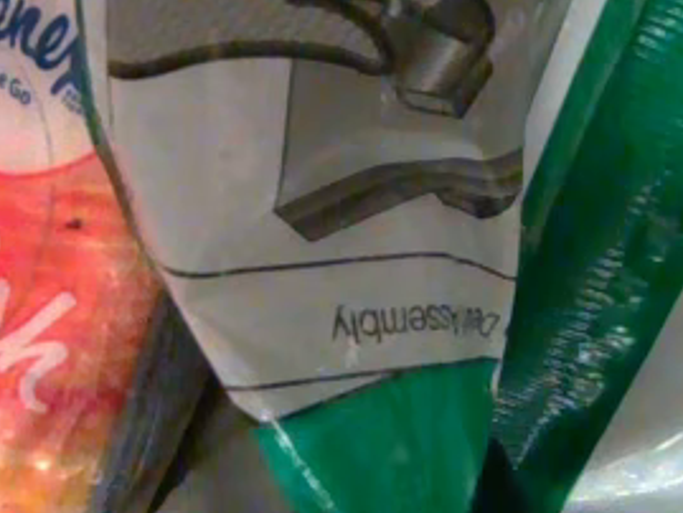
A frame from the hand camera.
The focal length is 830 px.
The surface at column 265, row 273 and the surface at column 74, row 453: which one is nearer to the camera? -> The surface at column 265, row 273
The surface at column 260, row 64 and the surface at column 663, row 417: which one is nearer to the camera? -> The surface at column 260, row 64
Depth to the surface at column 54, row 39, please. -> About 87 mm
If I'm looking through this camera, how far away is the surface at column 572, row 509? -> About 103 mm
